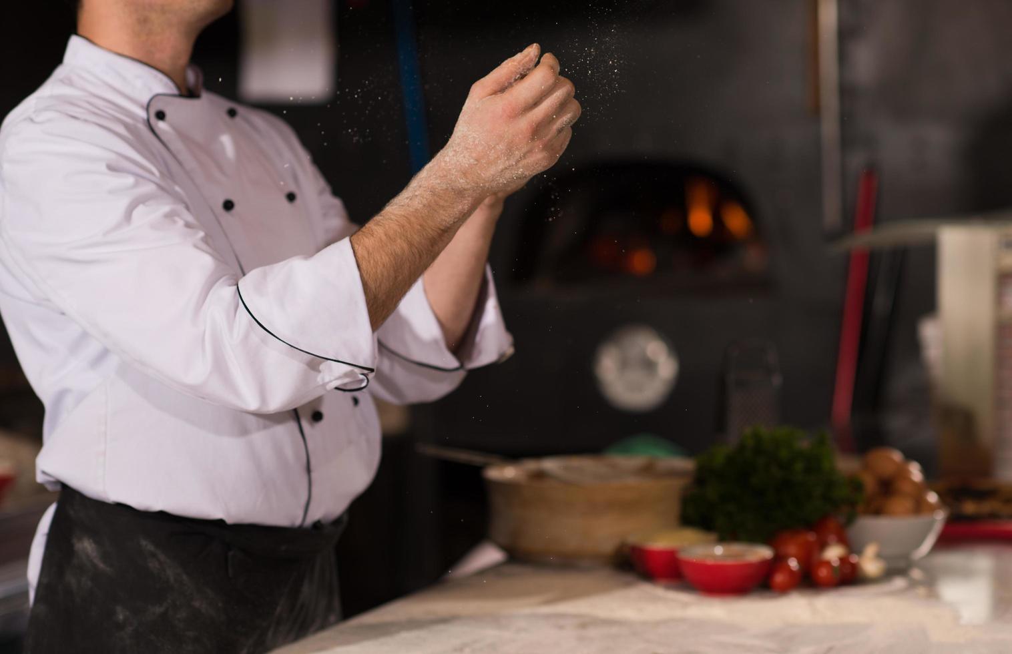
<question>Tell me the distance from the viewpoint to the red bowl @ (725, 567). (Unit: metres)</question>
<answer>Somewhere near 2.148 m.</answer>
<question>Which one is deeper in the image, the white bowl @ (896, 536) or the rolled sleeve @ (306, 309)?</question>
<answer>Farther: the white bowl</answer>
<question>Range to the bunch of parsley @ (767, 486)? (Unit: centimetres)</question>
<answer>Depth: 229.1 cm.</answer>
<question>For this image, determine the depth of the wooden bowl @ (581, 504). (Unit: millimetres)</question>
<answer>Estimated at 2293 mm.</answer>
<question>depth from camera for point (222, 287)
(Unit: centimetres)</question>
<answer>Looks like 179.5 cm.</answer>
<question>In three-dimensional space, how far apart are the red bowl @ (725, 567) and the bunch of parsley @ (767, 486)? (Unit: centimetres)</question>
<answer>I get 18.3 cm.</answer>
